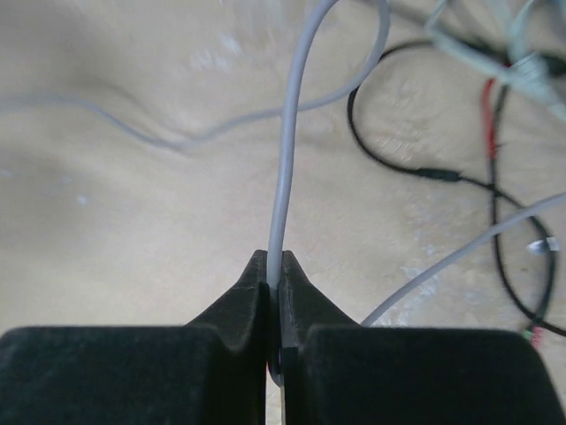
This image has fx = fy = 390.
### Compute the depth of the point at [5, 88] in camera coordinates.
From the lens, the point at [5, 88] is about 31.3 centimeters away.

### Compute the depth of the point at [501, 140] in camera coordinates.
From the lens, the point at [501, 140] is about 28.0 centimeters away.

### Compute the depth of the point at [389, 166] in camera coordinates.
From the lens, the point at [389, 166] is about 28.9 centimeters away.

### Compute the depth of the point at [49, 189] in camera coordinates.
From the lens, the point at [49, 189] is about 31.5 centimeters away.

